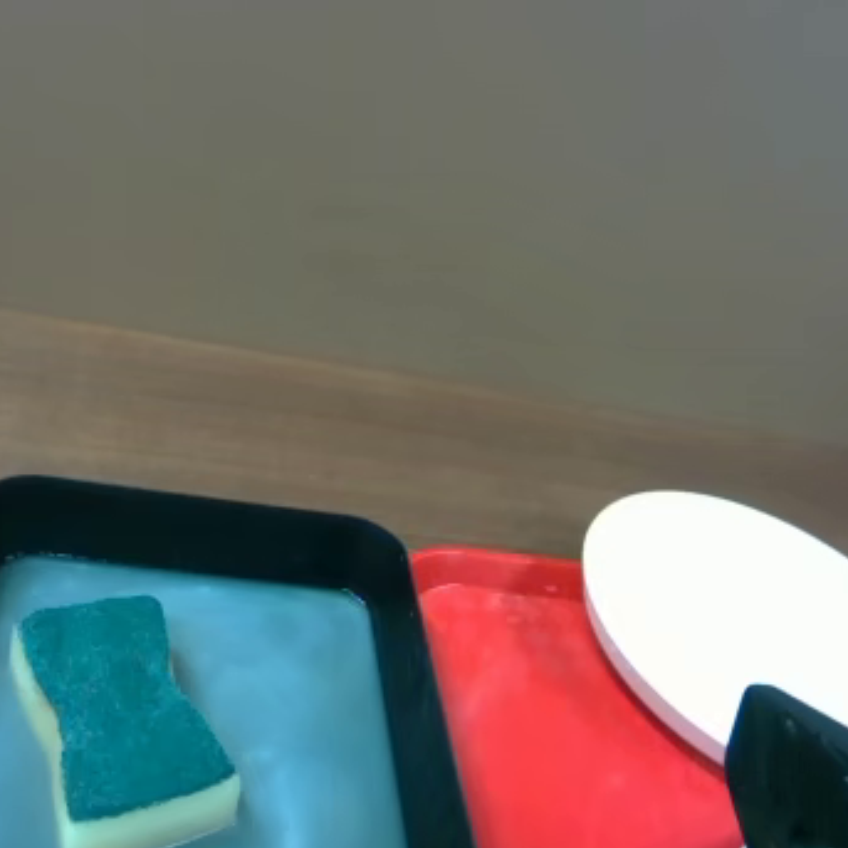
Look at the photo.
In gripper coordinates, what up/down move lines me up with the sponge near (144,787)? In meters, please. In the end effector's frame, the vertical correction needed to align with the sponge near (144,787) is 0.128 m down.
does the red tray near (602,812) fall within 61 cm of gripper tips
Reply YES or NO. YES
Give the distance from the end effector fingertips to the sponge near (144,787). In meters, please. That's about 0.172 m.
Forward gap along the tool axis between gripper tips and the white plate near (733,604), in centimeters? Looks like 27.6 cm.
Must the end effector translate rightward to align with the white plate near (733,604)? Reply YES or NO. YES
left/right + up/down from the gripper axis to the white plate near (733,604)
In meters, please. The gripper should go 0.216 m to the right and 0.191 m down.
